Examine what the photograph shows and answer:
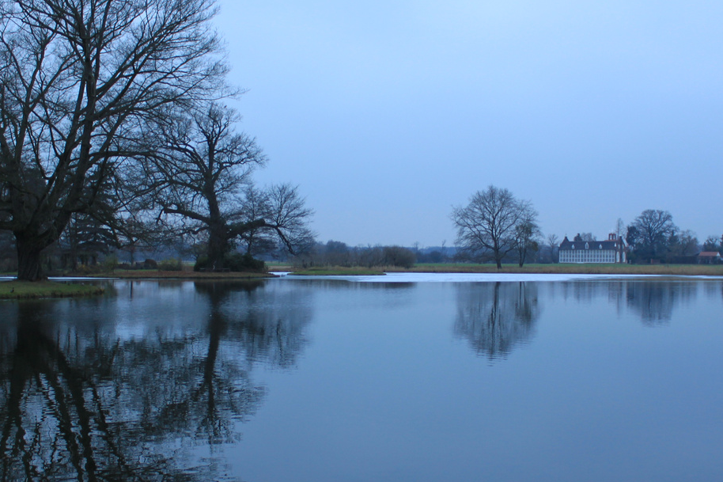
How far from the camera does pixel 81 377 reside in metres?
10.2

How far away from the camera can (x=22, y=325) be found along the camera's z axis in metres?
16.7

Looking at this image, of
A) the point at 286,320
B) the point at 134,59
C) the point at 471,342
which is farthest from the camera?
the point at 134,59

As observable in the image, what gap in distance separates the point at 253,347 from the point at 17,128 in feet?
67.5

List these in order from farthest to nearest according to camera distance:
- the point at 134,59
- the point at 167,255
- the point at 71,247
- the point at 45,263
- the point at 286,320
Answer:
1. the point at 167,255
2. the point at 71,247
3. the point at 45,263
4. the point at 134,59
5. the point at 286,320

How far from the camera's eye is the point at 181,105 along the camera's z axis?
1161 inches

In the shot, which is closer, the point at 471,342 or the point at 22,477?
the point at 22,477

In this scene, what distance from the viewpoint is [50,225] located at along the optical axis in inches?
1244

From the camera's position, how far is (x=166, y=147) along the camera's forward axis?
2985 cm

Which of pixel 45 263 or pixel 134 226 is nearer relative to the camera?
pixel 134 226

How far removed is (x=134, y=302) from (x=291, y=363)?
15.1 metres

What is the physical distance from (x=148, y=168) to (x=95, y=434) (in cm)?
2349

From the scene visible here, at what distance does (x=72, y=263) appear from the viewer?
177ft

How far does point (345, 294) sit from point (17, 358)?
67.0 ft

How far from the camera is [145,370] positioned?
11029mm

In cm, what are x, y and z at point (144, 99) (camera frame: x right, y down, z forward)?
(-809, -525, 2883)

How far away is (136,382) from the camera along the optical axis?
9954mm

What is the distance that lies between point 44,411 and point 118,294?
2287 cm

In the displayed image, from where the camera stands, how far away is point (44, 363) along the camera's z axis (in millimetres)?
11407

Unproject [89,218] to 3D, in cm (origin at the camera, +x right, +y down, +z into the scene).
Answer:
(-1266, -100, 3579)

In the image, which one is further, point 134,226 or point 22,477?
point 134,226

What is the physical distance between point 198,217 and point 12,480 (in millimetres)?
40521

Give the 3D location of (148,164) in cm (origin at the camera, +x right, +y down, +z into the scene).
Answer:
(-829, -295, 2992)
